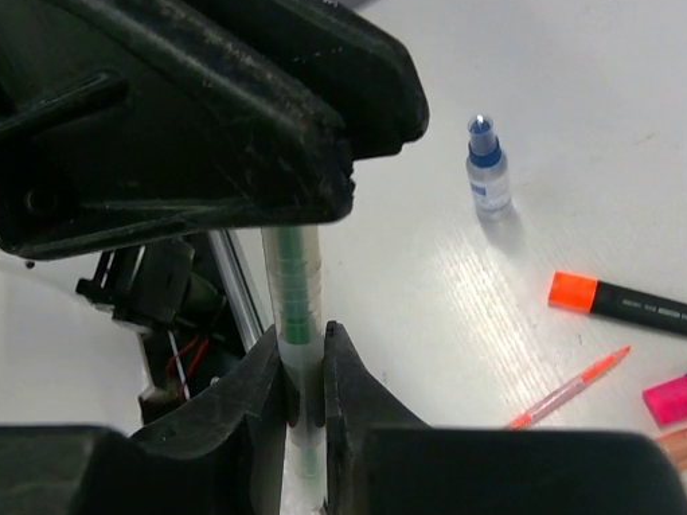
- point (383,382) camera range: 0.454 meters
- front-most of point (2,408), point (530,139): Point (530,139)
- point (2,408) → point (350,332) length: 0.419 meters
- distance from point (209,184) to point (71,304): 0.599 meters
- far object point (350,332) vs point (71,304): Point (71,304)
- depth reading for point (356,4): 0.653 meters
